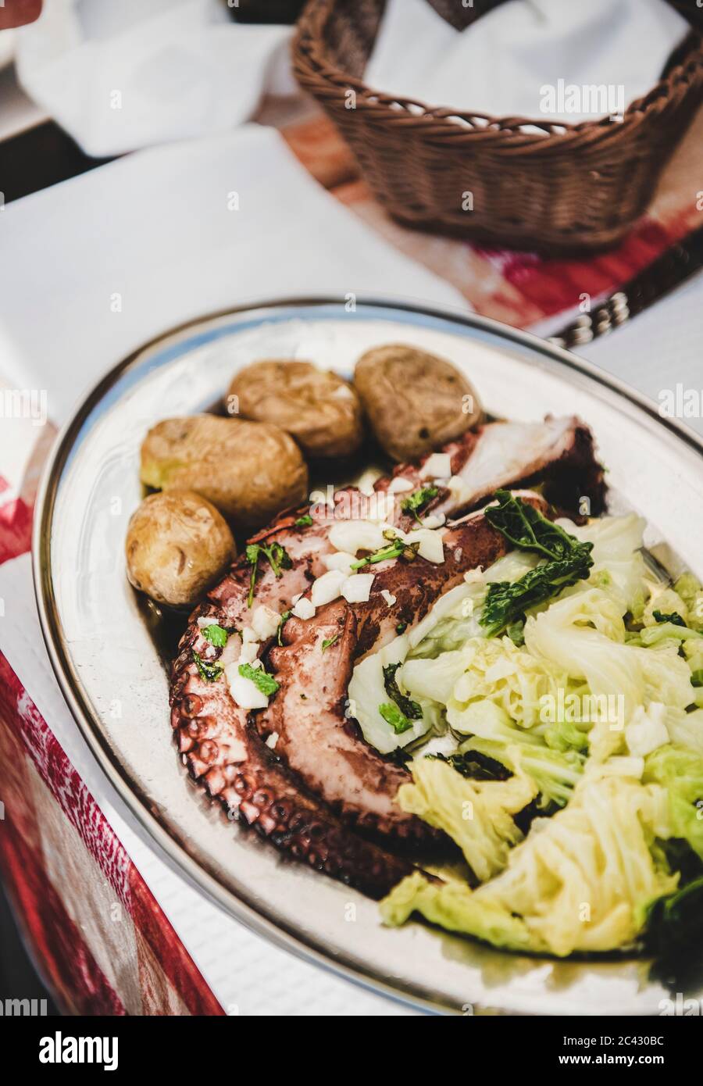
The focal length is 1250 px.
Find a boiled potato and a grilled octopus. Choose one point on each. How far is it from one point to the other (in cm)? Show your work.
Boiled potato: at (226, 465), depth ≈ 46.3 cm
Grilled octopus: at (311, 692), depth ≈ 41.9 cm
Gap in the image plane ≈ 8.5 cm
Depth gap = 46.3 - 41.9 = 4.4 cm
Distance = √(gap in the image plane² + depth gap²) = √(8.5² + 4.4²) = 9.6 cm
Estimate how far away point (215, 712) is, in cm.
41.5
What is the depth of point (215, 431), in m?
0.471
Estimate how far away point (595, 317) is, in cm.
55.3
